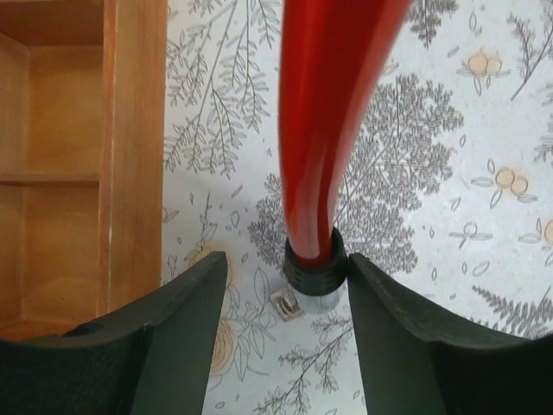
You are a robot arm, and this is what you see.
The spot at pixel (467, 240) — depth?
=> Approx. 0.187 m
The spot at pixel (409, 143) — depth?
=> Approx. 0.193 m
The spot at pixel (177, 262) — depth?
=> Approx. 0.213 m
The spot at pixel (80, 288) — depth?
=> Approx. 0.219 m
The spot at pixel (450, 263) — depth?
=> Approx. 0.188 m
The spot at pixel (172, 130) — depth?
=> Approx. 0.216 m
